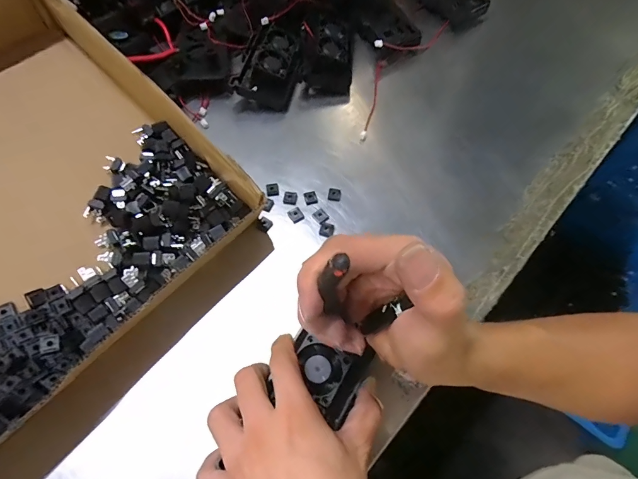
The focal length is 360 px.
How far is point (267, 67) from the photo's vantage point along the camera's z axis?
0.443 m

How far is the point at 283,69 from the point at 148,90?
169 mm

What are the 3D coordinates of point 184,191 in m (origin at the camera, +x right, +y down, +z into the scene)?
(-0.125, -0.045, 0.337)

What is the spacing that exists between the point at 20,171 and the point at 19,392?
15.28 inches

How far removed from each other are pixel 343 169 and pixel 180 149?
0.564 feet

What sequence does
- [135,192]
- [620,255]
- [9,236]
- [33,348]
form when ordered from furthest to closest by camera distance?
[620,255] > [9,236] > [135,192] > [33,348]

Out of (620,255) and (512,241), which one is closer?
(512,241)

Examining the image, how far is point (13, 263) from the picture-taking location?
1.598 ft

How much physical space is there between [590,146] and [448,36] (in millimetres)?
258

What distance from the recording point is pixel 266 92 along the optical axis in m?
0.448

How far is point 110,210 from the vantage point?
1.079ft

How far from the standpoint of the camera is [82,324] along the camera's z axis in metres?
0.305

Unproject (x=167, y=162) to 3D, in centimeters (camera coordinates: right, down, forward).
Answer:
(-14.6, -7.5, 35.1)

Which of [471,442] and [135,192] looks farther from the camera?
[471,442]

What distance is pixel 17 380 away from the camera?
0.284m

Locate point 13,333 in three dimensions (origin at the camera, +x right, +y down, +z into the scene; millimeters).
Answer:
(-245, 76, 292)

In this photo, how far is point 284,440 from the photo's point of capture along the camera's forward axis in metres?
0.212

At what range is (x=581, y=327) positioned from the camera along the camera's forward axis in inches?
10.80

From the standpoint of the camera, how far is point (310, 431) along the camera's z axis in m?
0.216

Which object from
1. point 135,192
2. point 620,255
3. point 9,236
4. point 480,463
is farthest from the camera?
point 620,255

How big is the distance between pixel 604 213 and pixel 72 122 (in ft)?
4.236

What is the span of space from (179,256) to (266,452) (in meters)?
0.181

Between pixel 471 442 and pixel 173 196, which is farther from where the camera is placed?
pixel 471 442
